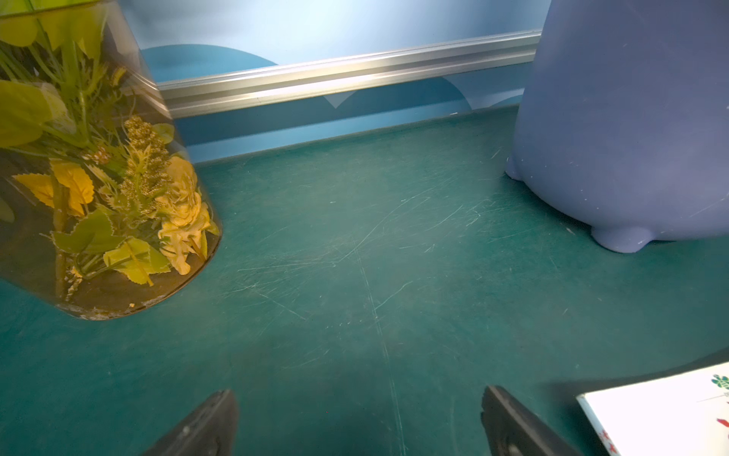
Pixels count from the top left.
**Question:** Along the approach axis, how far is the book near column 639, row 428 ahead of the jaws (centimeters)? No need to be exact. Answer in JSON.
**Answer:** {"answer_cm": 1}

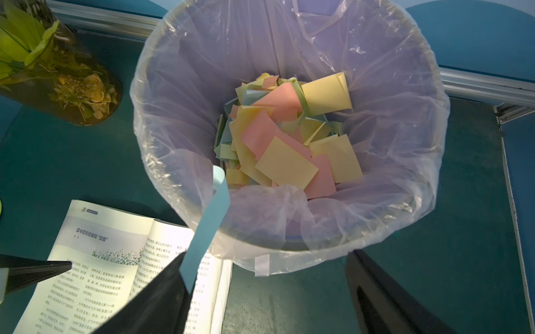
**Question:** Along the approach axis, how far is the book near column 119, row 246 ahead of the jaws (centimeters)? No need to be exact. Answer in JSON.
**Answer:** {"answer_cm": 19}

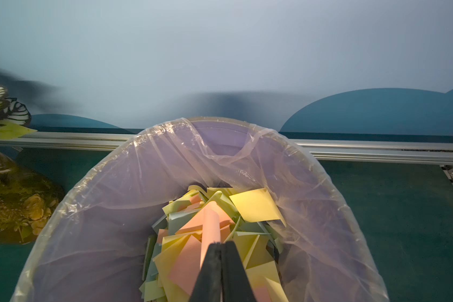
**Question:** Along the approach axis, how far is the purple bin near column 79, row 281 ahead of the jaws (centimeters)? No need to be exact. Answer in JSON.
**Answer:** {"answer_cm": 3}

